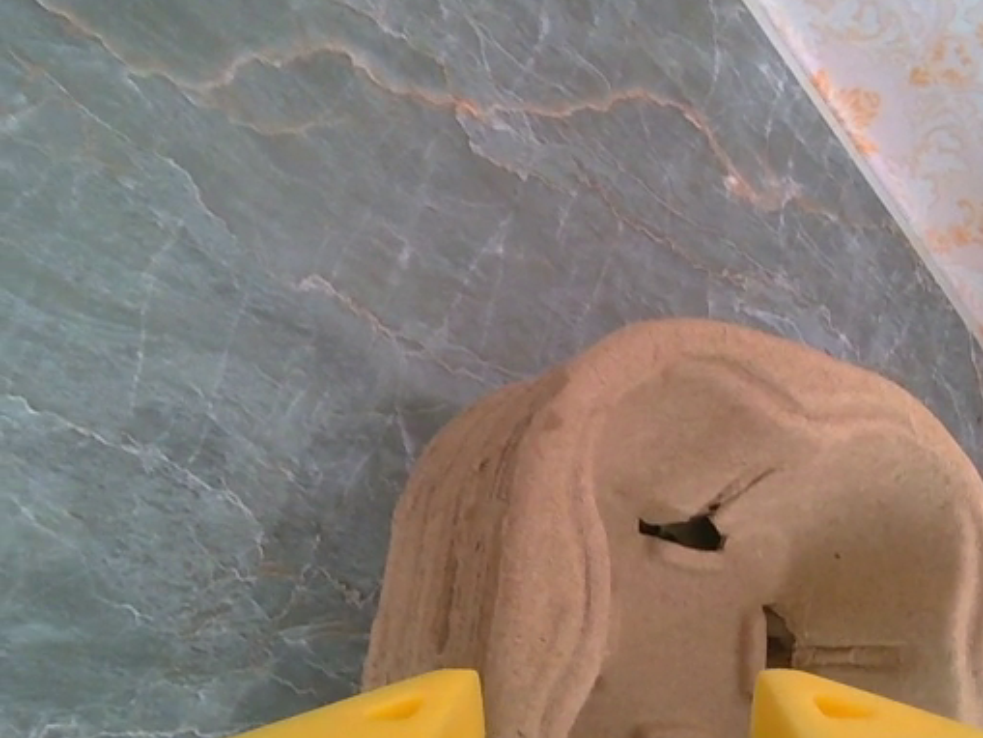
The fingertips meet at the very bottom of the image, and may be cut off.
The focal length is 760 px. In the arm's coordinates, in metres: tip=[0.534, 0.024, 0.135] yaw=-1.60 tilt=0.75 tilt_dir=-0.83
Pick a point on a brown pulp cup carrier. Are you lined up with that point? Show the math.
Brown pulp cup carrier: pixel (703, 505)
Going straight down, the gripper lands at: (541, 669)
Offset right in the image ≈ 0.051 m
Offset up in the image ≈ 0.021 m
Image right, in the arm's axes = (cos(yaw), sin(yaw)) = (cos(-1.60), sin(-1.60)) = (-0.029, -1.000)
Image up, in the arm's axes = (-sin(yaw), cos(yaw)) = (1.000, -0.029)
Move = offset right · image right + offset up · image up = 0.051 · (-0.029, -1.000) + 0.021 · (1.000, -0.029) = (0.020, -0.052) m
Goal = tip + move = (0.534, 0.024) + (0.020, -0.052) = (0.554, -0.028) m
Distance to move = √(0.020² + (-0.052)²) = 0.056 m
Lined up (within 0.02 m)? 0.056 ≥ 0.02, so no
